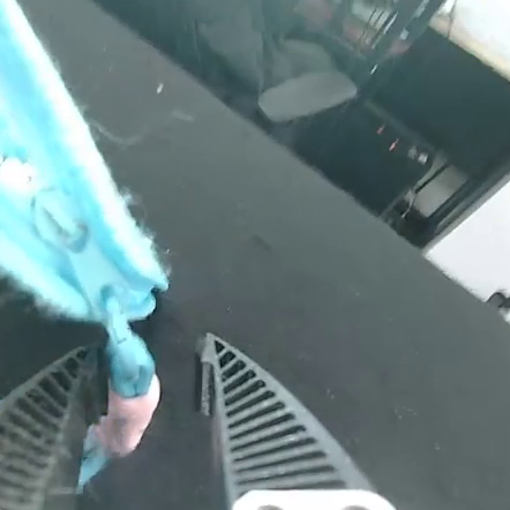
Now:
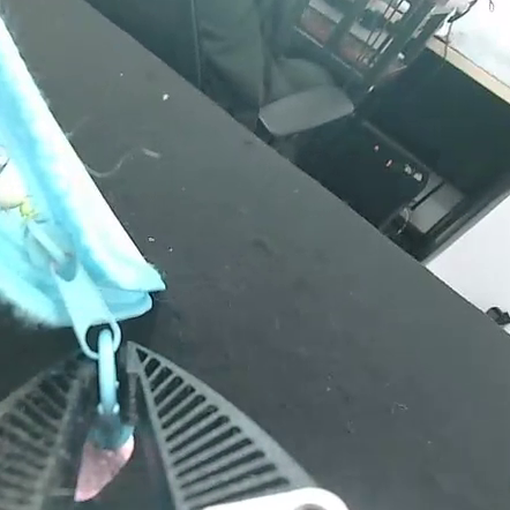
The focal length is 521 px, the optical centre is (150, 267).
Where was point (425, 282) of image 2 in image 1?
[430, 276]
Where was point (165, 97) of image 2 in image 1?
[160, 89]
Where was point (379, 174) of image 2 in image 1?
[382, 158]
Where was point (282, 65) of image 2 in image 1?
[282, 47]
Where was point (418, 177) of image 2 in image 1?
[422, 159]
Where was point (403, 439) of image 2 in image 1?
[408, 444]
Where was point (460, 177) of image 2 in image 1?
[464, 158]
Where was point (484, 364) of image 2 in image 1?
[490, 361]
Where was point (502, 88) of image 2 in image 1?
[507, 67]
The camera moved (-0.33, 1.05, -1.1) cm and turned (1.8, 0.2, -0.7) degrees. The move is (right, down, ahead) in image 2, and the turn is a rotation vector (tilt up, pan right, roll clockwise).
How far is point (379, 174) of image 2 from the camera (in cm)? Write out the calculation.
Match in image 1: (382, 158)
Lens distortion: small
Without the rotation = (382, 158) rotated by (-1.8, -0.2, 0.7) degrees = (380, 178)
Disparity in y = 178 − 174 = 4 px, too small to triangulate
Estimated depth ≈ 155.0 cm
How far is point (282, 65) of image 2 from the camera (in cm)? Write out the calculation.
Match in image 1: (282, 47)
Lens distortion: small
Without the rotation = (282, 47) rotated by (-1.8, -0.2, 0.7) degrees = (281, 68)
Disparity in y = 68 − 65 = 3 px, too small to triangulate
Estimated depth ≈ 106.7 cm
